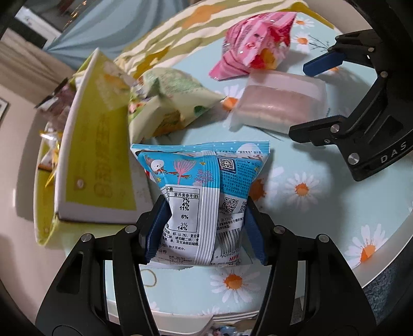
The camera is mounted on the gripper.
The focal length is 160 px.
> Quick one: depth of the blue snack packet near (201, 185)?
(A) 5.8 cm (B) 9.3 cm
B
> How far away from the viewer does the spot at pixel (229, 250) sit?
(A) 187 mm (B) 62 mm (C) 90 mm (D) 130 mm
C
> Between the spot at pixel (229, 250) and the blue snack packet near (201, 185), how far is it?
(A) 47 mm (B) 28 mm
A
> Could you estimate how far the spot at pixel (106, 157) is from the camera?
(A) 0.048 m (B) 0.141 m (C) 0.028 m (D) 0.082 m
B
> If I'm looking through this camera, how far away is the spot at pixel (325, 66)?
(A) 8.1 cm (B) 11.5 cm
B
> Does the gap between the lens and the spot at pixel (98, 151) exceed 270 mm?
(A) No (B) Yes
A
